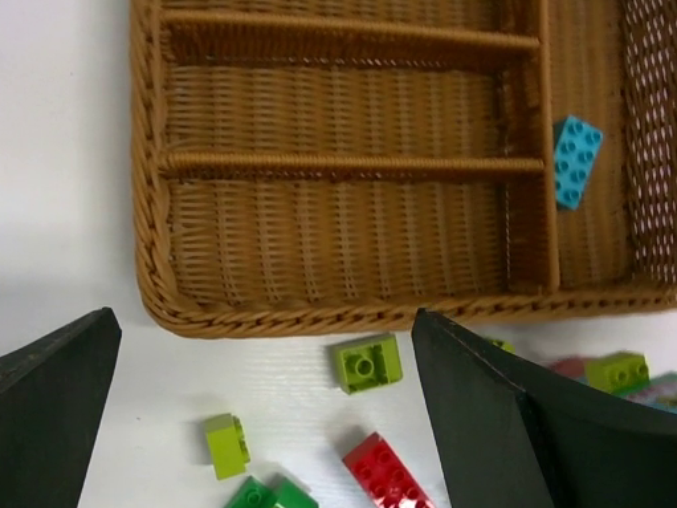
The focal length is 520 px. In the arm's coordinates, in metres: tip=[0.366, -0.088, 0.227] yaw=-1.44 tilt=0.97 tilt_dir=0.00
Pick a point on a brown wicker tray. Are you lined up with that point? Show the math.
Brown wicker tray: at (349, 101)
Where the gripper would land if lowered vertically: (223, 311)
Gap right in the image: about 0.094 m
Gap up in the image: about 0.151 m
Image right, in the arm's axes = (cos(yaw), sin(yaw)) = (cos(-1.44), sin(-1.44)) = (0.130, -0.991)
Image up, in the arm's axes = (-sin(yaw), cos(yaw)) = (0.991, 0.130)
Move = gap right * image right + gap up * image up = 0.094 * (0.130, -0.991) + 0.151 * (0.991, 0.130) = (0.162, -0.074) m
New position = tip + move = (0.366, -0.088) + (0.162, -0.074) = (0.528, -0.162) m
Length of the move = sqrt(0.162^2 + (-0.074)^2) = 0.178 m
Lined up (within 0.02 m)? 0.178 >= 0.02, so no
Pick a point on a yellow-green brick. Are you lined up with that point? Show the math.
Yellow-green brick: at (224, 433)
Where the gripper would land if lowered vertically: (223, 311)
Gap right in the image: about 0.003 m
Gap up in the image: about -0.078 m
Image right, in the arm's axes = (cos(yaw), sin(yaw)) = (cos(-1.44), sin(-1.44)) = (0.130, -0.991)
Image up, in the arm's axes = (-sin(yaw), cos(yaw)) = (0.991, 0.130)
Move = gap right * image right + gap up * image up = 0.003 * (0.130, -0.991) + (-0.078) * (0.991, 0.130) = (-0.077, -0.013) m
New position = tip + move = (0.366, -0.088) + (-0.077, -0.013) = (0.289, -0.101) m
Length of the move = sqrt((-0.077)^2 + (-0.013)^2) = 0.078 m
Lined up (within 0.02 m)? 0.078 >= 0.02, so no
